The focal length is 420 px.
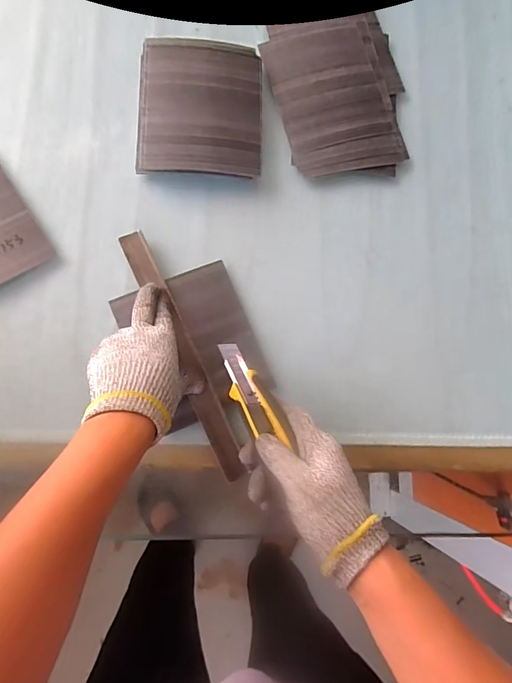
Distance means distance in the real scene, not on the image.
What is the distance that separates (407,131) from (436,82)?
0.263 feet

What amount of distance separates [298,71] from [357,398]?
0.405 metres

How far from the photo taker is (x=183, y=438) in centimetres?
45.1

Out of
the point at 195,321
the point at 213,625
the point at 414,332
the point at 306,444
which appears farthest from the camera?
the point at 213,625

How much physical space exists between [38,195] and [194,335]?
24.1cm

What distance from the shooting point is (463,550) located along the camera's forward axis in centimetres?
76.4

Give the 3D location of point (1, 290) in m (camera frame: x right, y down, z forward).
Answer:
(-0.277, -0.055, 0.452)

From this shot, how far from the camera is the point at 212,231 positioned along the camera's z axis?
493 millimetres

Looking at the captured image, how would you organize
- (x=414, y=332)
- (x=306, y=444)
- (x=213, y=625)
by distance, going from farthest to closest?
(x=213, y=625) > (x=414, y=332) > (x=306, y=444)

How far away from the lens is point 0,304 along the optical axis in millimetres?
452

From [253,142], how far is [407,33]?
279 millimetres

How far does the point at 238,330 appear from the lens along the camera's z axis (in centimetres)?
46.5

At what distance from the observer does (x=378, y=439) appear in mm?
481

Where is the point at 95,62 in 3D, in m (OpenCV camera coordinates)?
(-0.194, -0.338, 0.503)

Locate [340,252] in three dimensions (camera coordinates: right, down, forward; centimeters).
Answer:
(10.3, -10.8, 50.5)

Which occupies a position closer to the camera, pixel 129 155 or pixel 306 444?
pixel 306 444

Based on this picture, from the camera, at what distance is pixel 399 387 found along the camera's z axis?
492mm

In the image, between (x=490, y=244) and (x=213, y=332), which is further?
(x=490, y=244)

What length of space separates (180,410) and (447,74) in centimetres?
55.1

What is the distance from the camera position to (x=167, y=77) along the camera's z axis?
0.475 metres

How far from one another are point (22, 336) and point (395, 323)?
0.424m

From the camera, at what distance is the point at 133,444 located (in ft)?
1.018

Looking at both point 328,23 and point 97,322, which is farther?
point 328,23
